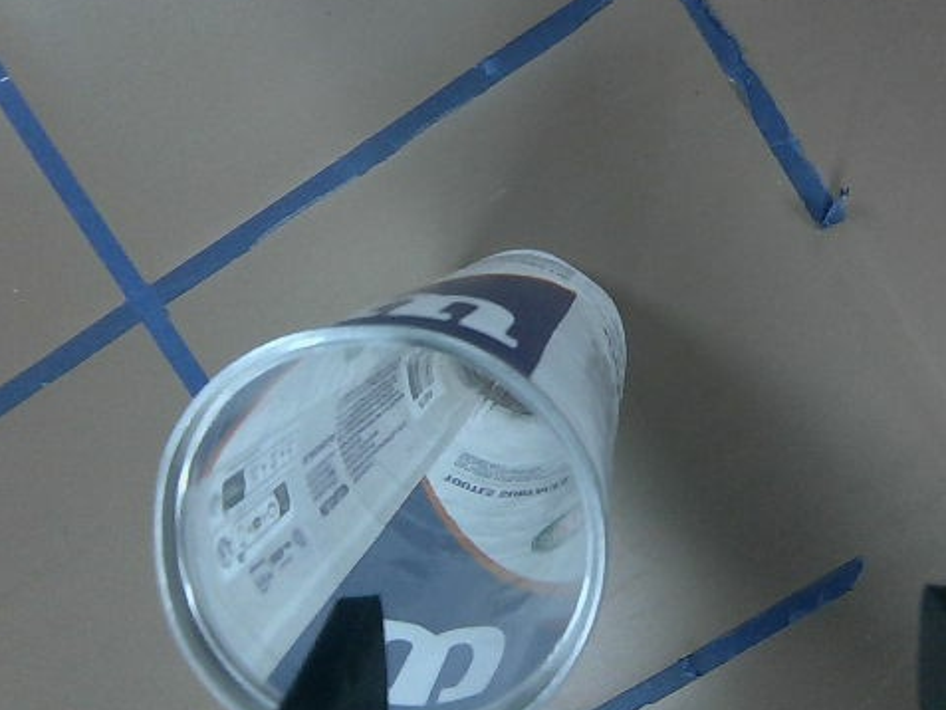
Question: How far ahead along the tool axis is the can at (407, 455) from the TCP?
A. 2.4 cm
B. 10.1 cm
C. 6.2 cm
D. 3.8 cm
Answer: B

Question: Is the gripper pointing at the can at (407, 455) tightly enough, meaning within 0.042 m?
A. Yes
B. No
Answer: B

